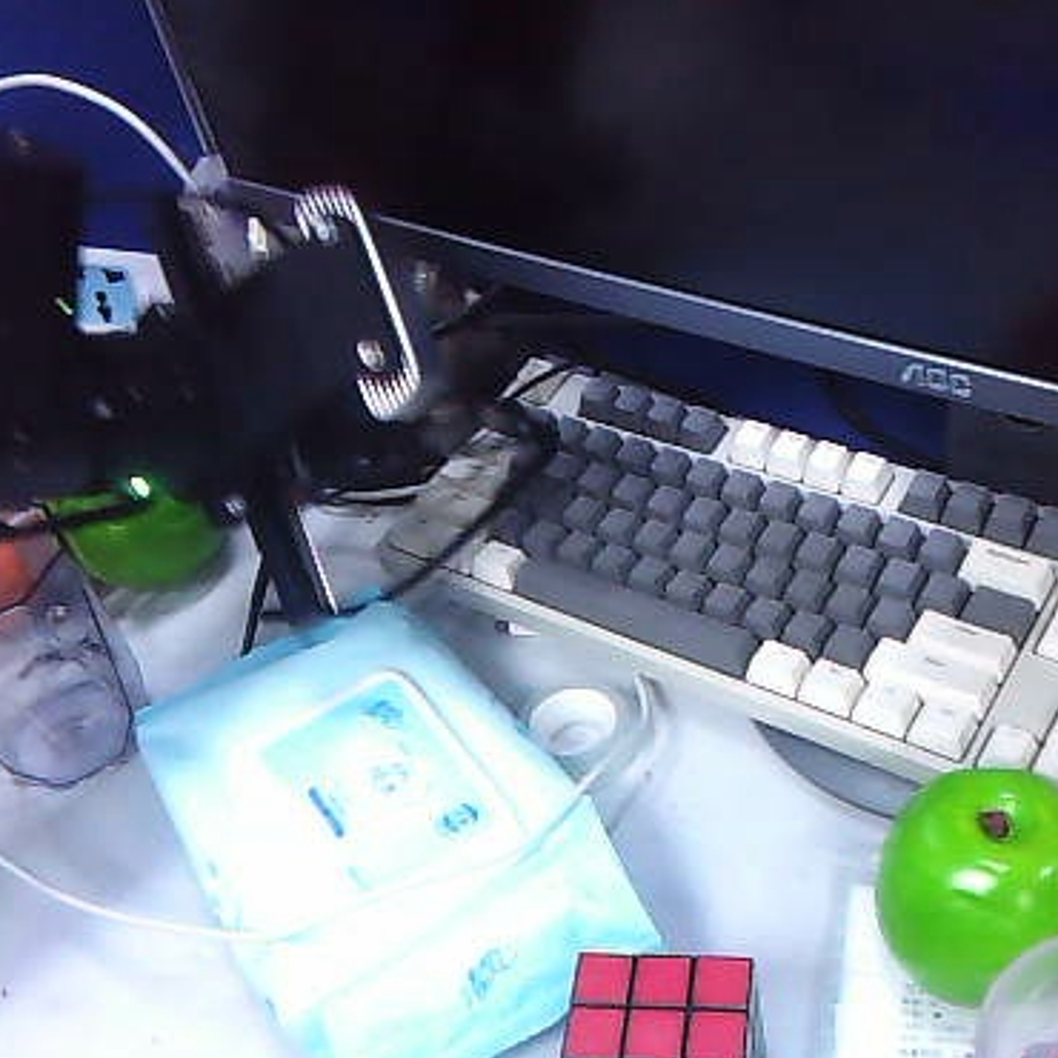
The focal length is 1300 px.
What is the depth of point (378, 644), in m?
0.542
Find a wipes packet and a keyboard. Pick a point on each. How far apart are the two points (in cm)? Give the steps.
Wipes packet: pixel (361, 799), depth ≈ 48.6 cm
Keyboard: pixel (925, 624), depth ≈ 52.2 cm
Gap in the image plane ≈ 22.6 cm
Depth gap = 52.2 − 48.6 = 3.6 cm
Straight-line distance = √(gap in the image plane² + depth gap²) = √(22.6² + 3.6²) = 22.9 cm
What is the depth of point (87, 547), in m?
0.590
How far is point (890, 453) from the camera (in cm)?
63.0
